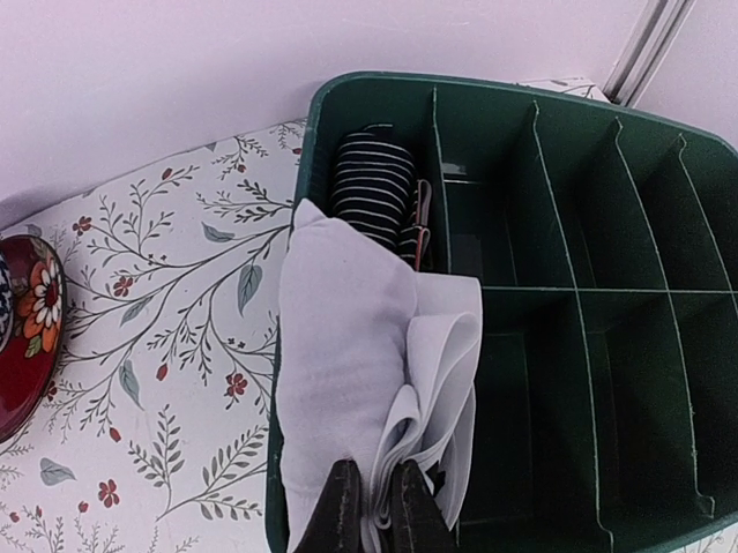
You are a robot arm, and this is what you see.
(1) Which is further into the scene, the spot at pixel (x=581, y=421) or the spot at pixel (x=514, y=355)?
Solution: It's the spot at pixel (x=514, y=355).
(2) Depth comparison between the spot at pixel (x=343, y=374) and the spot at pixel (x=490, y=494): which is farther?
Solution: The spot at pixel (x=490, y=494) is the more distant one.
(3) please estimate depth for the spot at pixel (x=251, y=127)
Solution: It's 28.1cm away.
(4) the depth at the spot at pixel (x=230, y=225)?
Solution: It's 24.6cm away.
(5) is the spot at pixel (x=56, y=122) further away than 11cm from cam
True or false?
Solution: true
